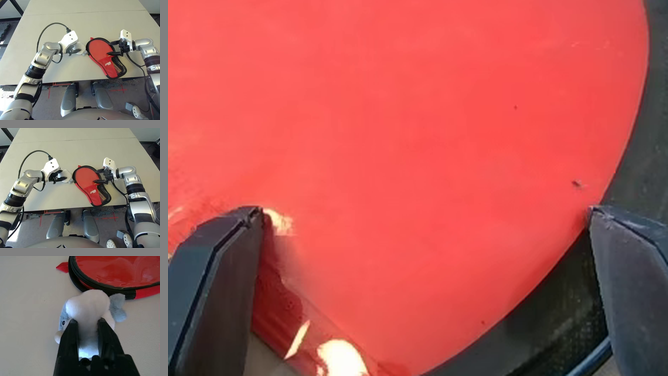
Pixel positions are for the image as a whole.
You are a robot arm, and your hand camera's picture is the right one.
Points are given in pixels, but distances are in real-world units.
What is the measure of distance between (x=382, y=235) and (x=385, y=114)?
31 millimetres

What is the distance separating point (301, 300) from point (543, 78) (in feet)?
0.264

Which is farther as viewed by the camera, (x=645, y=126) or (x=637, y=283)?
(x=645, y=126)

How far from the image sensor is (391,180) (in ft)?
0.432

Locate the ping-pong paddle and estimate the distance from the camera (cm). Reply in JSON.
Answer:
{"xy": [361, 67], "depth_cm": 14.2}

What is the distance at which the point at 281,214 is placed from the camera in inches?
4.99

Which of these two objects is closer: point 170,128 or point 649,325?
point 649,325

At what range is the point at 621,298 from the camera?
0.107 metres

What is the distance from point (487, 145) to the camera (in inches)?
5.36

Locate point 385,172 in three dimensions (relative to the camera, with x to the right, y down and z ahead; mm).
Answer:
(-8, -4, 132)

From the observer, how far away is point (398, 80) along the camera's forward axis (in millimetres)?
141

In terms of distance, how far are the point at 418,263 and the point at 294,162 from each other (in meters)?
0.038

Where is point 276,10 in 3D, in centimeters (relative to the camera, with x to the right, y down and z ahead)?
(-3.7, -4.7, 14.5)

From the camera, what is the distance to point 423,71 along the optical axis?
0.467 ft

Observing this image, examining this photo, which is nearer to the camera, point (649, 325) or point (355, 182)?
point (649, 325)

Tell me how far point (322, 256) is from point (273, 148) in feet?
0.096

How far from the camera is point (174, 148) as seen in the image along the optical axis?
13.0 centimetres

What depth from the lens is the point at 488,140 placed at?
137mm
